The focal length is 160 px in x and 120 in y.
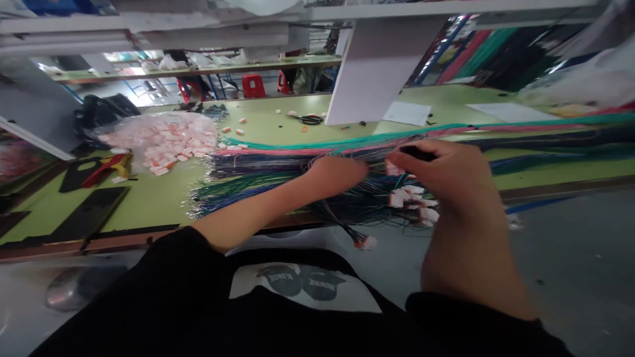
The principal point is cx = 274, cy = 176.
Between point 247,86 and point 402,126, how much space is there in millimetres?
2740

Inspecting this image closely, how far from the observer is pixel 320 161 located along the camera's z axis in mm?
226

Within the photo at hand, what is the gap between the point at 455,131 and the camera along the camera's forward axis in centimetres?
54.6

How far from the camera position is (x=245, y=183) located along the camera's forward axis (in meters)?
0.40

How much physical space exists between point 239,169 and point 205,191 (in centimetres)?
11.8

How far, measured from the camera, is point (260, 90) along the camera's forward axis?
2.58 metres

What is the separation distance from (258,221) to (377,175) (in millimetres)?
334

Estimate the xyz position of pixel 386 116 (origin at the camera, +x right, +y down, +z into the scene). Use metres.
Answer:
(0.468, -0.337, 0.658)

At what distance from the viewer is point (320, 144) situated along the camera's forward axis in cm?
50.6

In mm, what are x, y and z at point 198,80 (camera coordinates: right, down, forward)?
(-1079, -1817, 2217)

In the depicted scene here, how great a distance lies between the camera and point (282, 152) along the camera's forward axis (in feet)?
1.57

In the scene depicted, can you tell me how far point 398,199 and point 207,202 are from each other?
15.21 inches

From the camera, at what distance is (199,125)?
56.2 cm

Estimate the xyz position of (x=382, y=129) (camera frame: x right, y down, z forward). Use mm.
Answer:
(400, -235, 581)

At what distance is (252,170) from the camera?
1.414ft

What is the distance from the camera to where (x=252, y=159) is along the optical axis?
45.9 centimetres
